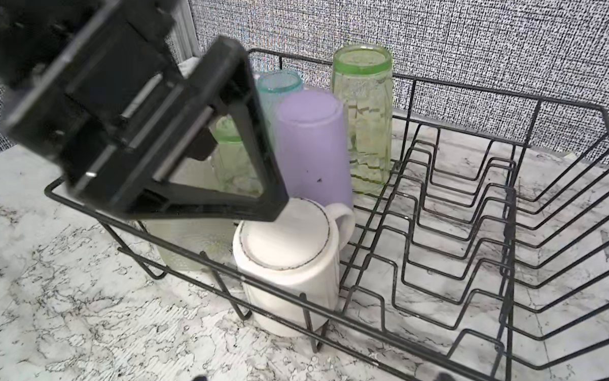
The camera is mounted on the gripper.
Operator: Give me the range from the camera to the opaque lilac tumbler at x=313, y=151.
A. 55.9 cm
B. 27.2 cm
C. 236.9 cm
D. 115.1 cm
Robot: B. 27.2 cm
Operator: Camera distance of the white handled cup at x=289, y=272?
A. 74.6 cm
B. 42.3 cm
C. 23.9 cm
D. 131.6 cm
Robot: C. 23.9 cm
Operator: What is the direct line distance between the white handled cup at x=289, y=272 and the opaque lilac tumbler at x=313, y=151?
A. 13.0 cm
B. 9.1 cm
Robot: B. 9.1 cm
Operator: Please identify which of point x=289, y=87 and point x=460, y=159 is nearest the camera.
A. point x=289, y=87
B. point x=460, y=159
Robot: A. point x=289, y=87
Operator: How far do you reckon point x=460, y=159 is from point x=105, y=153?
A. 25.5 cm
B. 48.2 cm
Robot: B. 48.2 cm
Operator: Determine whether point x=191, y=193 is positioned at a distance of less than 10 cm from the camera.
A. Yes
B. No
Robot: B. No
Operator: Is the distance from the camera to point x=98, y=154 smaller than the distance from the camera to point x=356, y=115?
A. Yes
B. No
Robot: A. Yes
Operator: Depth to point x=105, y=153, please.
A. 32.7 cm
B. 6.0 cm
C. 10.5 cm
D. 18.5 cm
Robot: C. 10.5 cm
